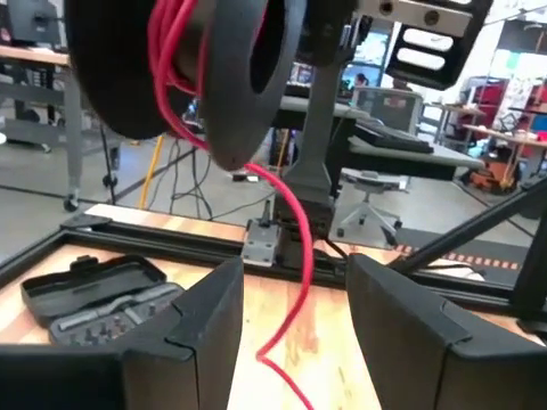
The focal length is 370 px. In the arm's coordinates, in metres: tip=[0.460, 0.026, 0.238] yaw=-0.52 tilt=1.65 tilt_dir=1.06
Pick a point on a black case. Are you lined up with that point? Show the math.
Black case: at (104, 297)
Where the gripper would land if lowered straight down: below the image
Error right in the image ≈ -0.183 m
Error up in the image ≈ 0.300 m
Image right, in the arm's axes = (cos(yaw), sin(yaw)) = (cos(-0.52), sin(-0.52)) = (0.868, -0.497)
Image up, in the arm's axes = (-sin(yaw), cos(yaw)) = (0.497, 0.868)
Move = error right × image right + error up × image up = -0.183 × (0.868, -0.497) + 0.300 × (0.497, 0.868) = (-0.010, 0.351) m
Target = tip + move = (0.460, 0.026) + (-0.010, 0.351) = (0.450, 0.377) m
Distance to move = √((-0.010)² + 0.351²) = 0.351 m
Lined up (within 0.02 m)? 0.351 ≥ 0.02, so no
